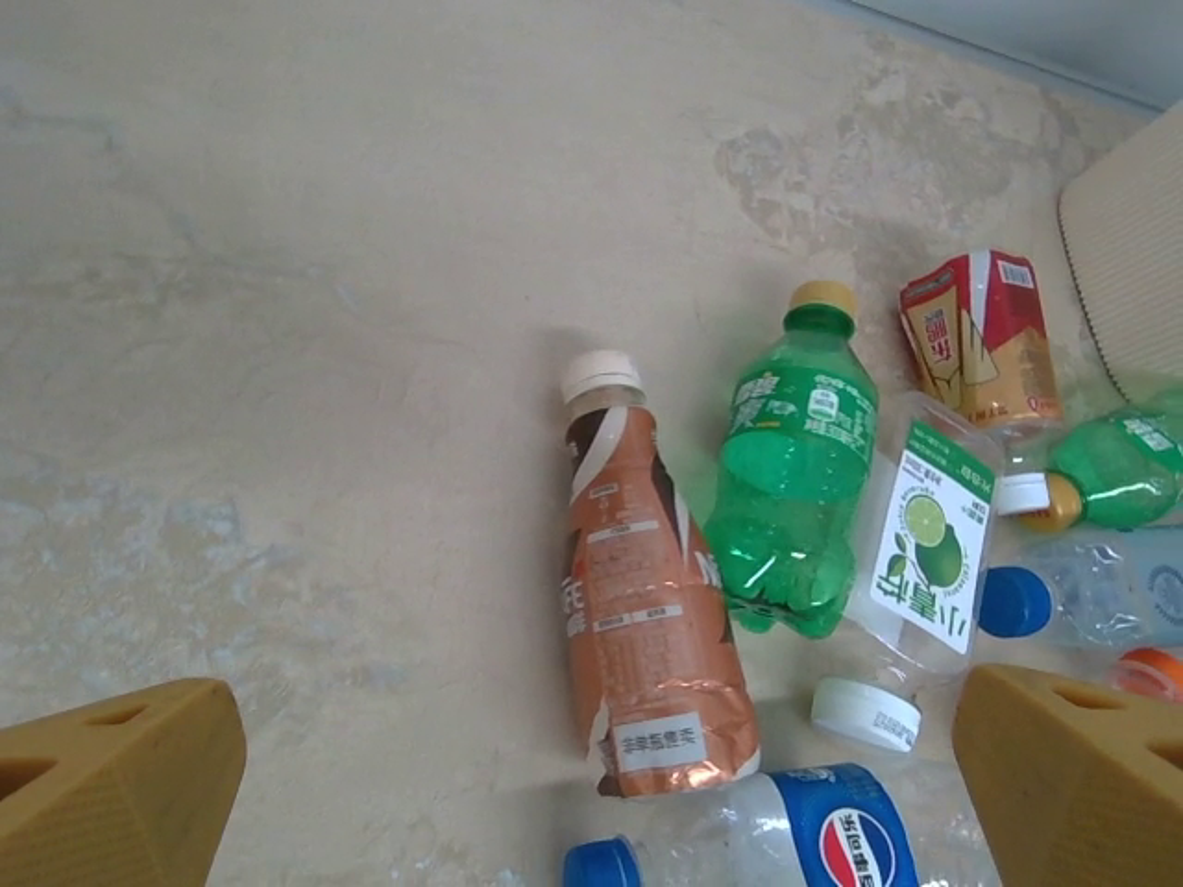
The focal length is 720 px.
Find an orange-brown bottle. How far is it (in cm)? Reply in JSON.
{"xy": [647, 610], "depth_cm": 23.7}
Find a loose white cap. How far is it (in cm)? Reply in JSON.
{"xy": [865, 714], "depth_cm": 27.6}
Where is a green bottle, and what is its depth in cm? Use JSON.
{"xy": [792, 462], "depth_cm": 28.2}
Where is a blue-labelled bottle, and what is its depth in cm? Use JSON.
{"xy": [814, 841], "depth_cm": 24.0}
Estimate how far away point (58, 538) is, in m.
0.230
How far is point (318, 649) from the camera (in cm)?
24.8
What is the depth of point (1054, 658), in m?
0.369
